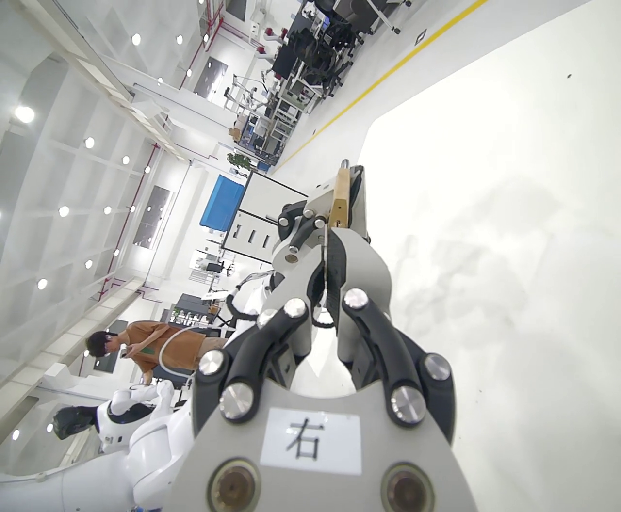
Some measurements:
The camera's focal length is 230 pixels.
Question: Going by depth from the camera, is the spot at (200,270) the nearer one relative to the spot at (491,483)?
Answer: no

Question: How far would I have to move to get from the spot at (321,22) to the spot at (483,448) in a straight line? Answer in m. Leave out the unit.
Answer: 4.985

Question: Guess how far the spot at (80,74) is from the lens. Answer in m. Leave out the unit.
Answer: 3.312

Question: Say how far the spot at (407,131) is from the spot at (80,74). Answer in m. Leave out the unit.
Answer: 5.520

Question: From the camera's point of view, is the spot at (321,22) more than 2 meters away?
Answer: yes

Question: Tell me whether the spot at (483,448) is closer to the camera than the spot at (241,386).
Answer: no

